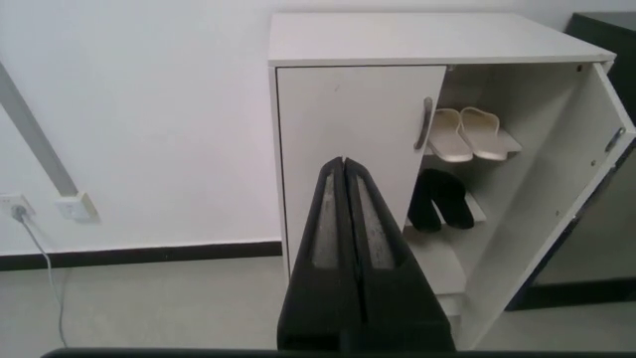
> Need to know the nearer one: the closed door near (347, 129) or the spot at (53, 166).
The closed door near (347, 129).
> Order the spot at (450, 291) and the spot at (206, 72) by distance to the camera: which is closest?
The spot at (206, 72).
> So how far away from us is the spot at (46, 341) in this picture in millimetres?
About 852 mm.
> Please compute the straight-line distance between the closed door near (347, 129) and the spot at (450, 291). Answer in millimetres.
About 587 mm.
